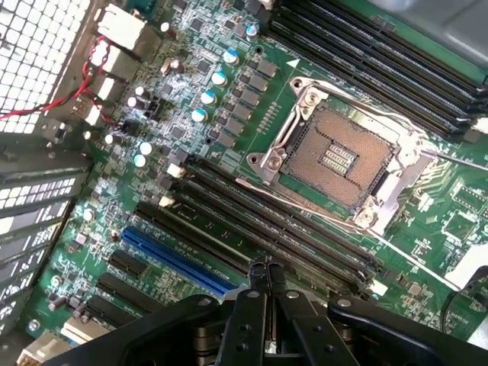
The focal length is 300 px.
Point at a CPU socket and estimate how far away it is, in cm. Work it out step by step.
Position in the image: (353, 152)
Endpoints: (284, 122), (402, 189)
Span in pixels = √((402 − 284)² + (189 − 122)²) = 136 px
True span ≈ 8.4 cm
Distance = focal length × true span / span in pixels = 300 × 8.4 / 136 = 18.5 cm
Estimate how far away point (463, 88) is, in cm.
18.2
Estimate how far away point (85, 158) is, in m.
0.209
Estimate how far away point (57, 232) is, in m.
0.216
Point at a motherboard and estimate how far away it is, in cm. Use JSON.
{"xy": [249, 140], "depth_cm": 19.9}
